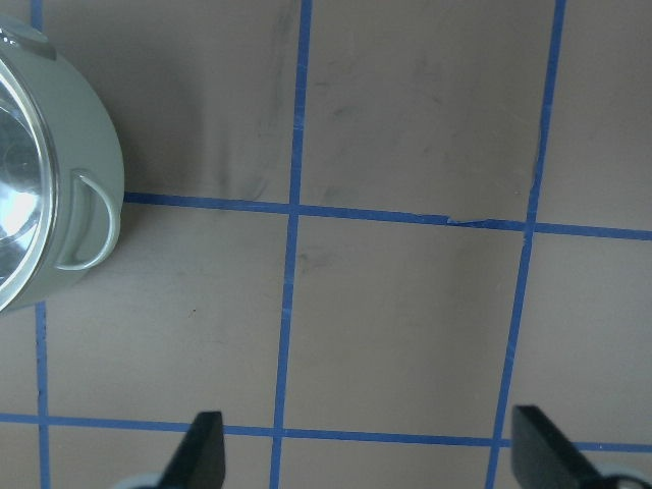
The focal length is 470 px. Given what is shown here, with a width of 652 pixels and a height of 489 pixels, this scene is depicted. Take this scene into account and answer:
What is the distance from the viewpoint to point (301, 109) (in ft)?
1.451

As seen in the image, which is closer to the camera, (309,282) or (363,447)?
(309,282)

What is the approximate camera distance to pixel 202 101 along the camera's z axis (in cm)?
43.8

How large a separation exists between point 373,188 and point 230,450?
1.025 feet

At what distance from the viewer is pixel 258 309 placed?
0.473 meters

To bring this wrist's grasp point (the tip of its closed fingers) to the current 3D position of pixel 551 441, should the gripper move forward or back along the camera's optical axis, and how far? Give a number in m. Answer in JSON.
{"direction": "back", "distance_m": 0.039}

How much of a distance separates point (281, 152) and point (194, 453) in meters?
0.358

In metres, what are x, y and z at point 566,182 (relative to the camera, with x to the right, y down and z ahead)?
(0.231, -0.058, 0.464)

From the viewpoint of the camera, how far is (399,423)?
50.0 centimetres

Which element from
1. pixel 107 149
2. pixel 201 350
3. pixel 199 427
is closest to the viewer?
pixel 199 427

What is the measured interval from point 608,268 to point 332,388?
30.9 cm

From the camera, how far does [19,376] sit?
47.4cm

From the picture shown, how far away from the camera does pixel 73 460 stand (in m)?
0.492

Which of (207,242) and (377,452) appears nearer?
(207,242)

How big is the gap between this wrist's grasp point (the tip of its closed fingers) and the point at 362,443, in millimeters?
377

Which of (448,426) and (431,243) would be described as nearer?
(431,243)

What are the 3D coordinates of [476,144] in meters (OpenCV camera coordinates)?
(0.139, -0.094, 0.454)

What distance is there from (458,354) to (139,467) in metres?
0.358

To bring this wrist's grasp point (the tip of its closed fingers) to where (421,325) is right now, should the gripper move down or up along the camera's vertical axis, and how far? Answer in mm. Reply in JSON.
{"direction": "down", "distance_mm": 26}

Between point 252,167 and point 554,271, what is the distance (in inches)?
12.62

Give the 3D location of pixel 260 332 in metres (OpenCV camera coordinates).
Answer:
(-0.073, 0.093, 0.477)

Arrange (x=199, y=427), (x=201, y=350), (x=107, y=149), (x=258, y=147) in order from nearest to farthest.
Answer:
(x=199, y=427), (x=107, y=149), (x=258, y=147), (x=201, y=350)

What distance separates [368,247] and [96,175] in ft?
0.813

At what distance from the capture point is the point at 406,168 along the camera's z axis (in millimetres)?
455

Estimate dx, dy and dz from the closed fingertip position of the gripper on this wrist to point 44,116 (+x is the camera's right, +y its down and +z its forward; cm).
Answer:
(-20.4, -14.4, 15.6)

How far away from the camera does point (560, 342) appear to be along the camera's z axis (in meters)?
0.492

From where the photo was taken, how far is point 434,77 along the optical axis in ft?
1.450
